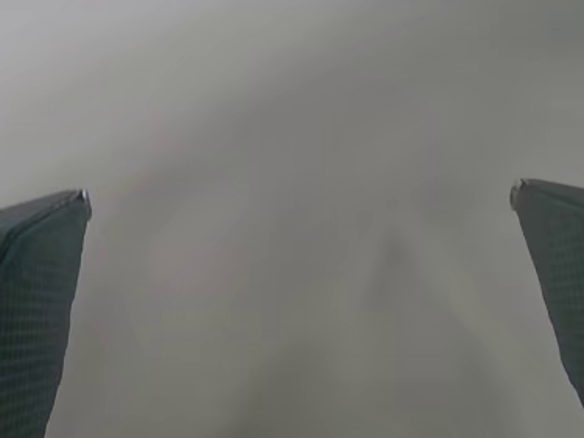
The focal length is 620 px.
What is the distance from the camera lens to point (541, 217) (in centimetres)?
9.8

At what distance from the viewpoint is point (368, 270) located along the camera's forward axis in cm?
15.5

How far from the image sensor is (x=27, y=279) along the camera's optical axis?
0.074m

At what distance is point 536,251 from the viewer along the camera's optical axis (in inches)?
3.98

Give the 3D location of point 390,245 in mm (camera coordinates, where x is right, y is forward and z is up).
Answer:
(25, 159, -7)

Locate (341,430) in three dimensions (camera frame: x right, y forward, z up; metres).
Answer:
(0.009, 0.122, -0.041)

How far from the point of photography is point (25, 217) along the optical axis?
77 mm

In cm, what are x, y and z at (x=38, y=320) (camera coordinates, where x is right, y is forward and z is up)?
(-3.3, 7.8, -1.3)

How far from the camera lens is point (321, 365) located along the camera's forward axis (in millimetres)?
135

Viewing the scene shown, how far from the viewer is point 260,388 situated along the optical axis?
12.9 centimetres

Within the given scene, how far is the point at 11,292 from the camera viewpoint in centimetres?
7.0

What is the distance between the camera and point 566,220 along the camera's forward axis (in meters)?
0.090
